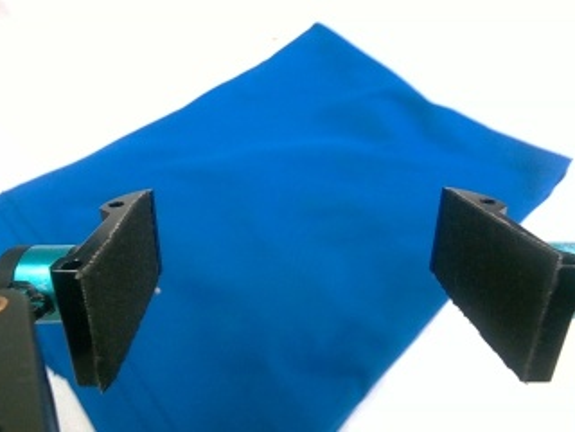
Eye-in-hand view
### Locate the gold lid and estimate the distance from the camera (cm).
Not in view

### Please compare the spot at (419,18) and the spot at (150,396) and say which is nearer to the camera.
The spot at (150,396)

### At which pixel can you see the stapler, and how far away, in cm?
Not in this picture

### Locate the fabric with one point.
(293,285)

